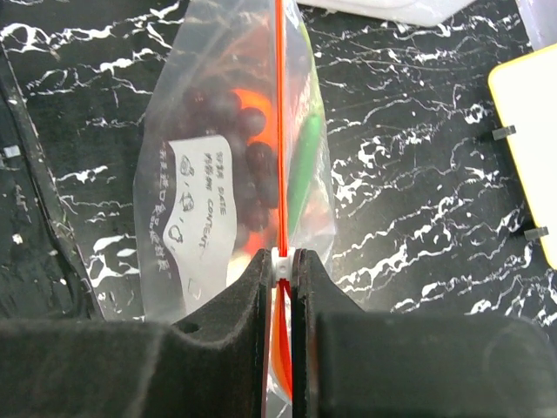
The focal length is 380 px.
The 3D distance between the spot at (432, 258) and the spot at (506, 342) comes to 18.3 inches.
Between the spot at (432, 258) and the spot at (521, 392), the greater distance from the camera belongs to the spot at (432, 258).
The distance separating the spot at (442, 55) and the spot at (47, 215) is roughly 20.2 inches.
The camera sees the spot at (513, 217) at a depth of 20.3 inches.
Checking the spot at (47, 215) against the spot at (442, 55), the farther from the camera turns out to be the spot at (442, 55).
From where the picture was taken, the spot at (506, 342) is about 1.2 inches away.
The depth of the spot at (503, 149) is 20.7 inches.
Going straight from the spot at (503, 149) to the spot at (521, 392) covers 23.4 inches.
